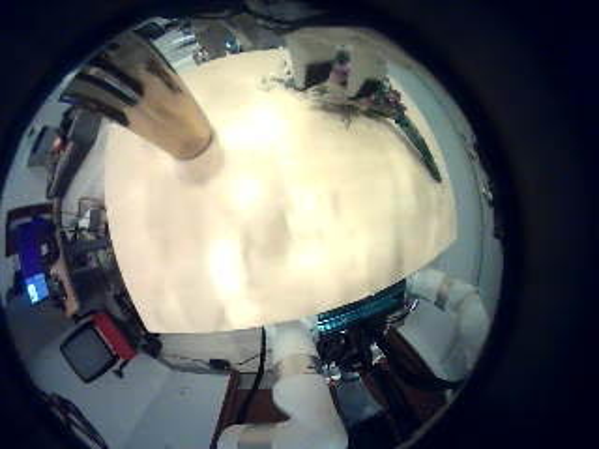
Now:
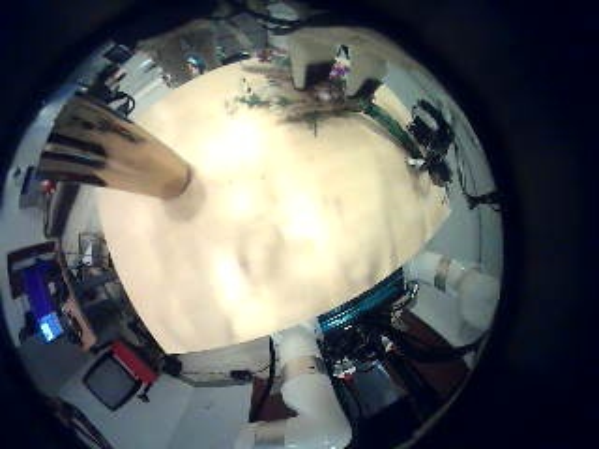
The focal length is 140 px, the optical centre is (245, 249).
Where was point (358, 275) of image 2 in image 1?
[363, 279]
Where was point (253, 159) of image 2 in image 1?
[278, 138]
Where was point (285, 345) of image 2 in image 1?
[281, 339]
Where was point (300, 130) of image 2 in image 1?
[332, 120]
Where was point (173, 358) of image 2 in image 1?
[154, 337]
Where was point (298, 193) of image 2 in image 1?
[319, 180]
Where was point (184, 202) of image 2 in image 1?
[198, 167]
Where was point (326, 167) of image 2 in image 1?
[350, 162]
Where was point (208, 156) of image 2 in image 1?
[232, 126]
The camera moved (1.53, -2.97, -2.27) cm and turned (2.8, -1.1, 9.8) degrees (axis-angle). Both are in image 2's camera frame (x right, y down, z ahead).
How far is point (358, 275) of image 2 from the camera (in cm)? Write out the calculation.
In image 1: (363, 279)
Lens distortion: too large to triangulate
Depth: about 26.2 cm
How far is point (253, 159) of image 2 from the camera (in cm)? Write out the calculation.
In image 1: (278, 138)
Lens distortion: too large to triangulate
Depth: about 25.4 cm
